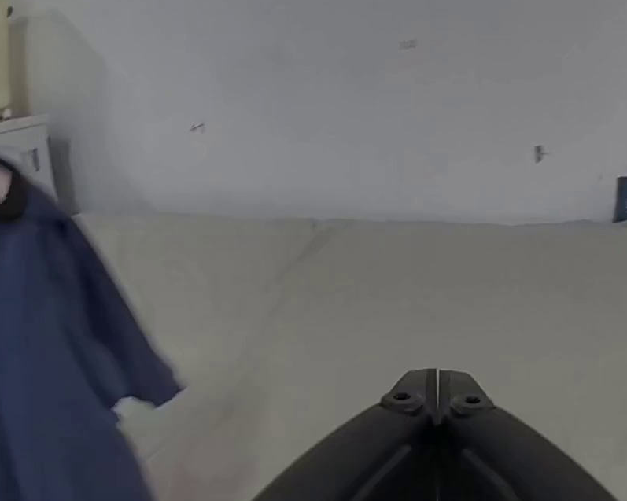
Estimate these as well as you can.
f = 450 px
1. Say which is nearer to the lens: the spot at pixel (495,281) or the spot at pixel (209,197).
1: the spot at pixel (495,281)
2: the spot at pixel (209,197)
1
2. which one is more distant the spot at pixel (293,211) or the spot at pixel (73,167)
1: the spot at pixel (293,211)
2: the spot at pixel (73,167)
2
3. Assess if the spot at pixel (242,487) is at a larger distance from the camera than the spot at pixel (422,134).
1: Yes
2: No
2
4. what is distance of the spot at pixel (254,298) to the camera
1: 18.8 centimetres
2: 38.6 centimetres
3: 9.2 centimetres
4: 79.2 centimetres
4
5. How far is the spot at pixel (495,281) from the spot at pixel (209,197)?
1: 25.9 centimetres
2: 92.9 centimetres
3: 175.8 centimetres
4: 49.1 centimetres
2
